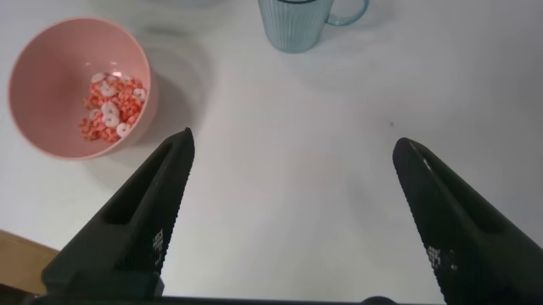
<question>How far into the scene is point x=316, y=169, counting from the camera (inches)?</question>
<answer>12.8 inches, roughly.</answer>
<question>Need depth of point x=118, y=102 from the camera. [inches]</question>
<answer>It's roughly 12.8 inches from the lens.</answer>
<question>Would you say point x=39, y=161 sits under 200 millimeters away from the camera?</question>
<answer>No</answer>
